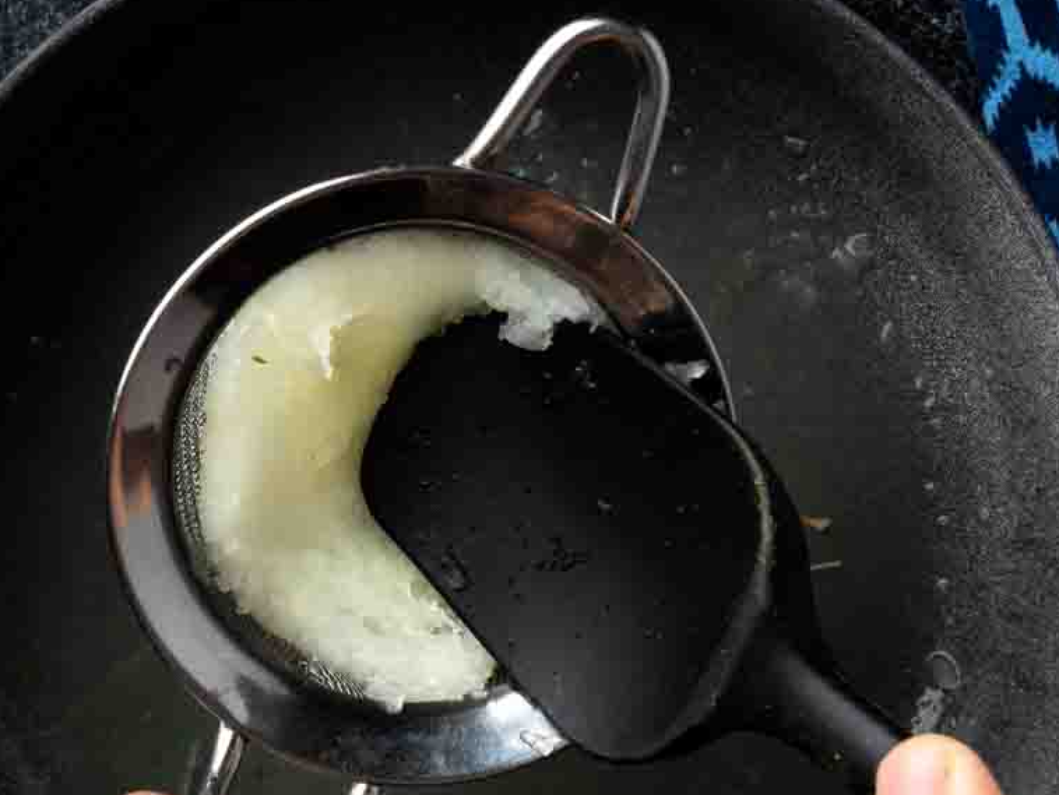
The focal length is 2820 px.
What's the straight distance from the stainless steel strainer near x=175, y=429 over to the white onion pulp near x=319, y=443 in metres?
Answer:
About 0.022 m apart.
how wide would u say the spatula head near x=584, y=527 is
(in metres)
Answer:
0.065 m, roughly.
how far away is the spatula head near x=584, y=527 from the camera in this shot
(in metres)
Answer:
Approximately 0.407 m.
